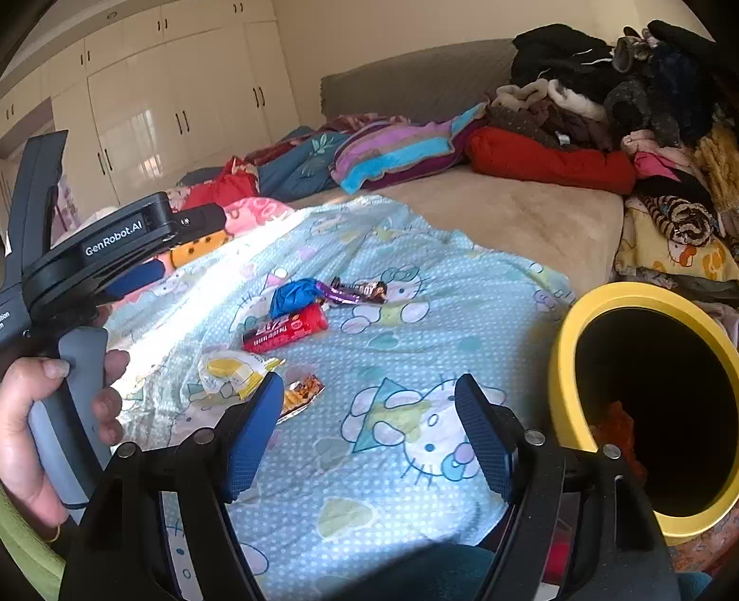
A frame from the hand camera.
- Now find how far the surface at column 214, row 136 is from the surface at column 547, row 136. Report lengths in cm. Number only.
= 268.6
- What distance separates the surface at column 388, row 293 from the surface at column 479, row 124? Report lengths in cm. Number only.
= 73.5
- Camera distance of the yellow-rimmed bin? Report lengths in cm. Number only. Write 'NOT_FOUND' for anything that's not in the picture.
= 22.7
